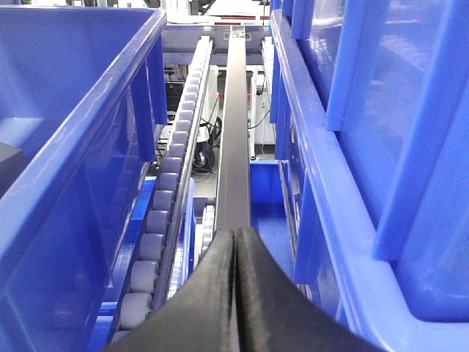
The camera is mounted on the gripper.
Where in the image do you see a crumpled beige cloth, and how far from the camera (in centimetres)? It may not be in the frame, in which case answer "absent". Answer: absent
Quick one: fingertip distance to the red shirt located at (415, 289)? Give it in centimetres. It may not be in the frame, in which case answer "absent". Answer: absent
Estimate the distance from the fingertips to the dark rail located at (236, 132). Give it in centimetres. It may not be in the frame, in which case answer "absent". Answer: 41.6 centimetres.
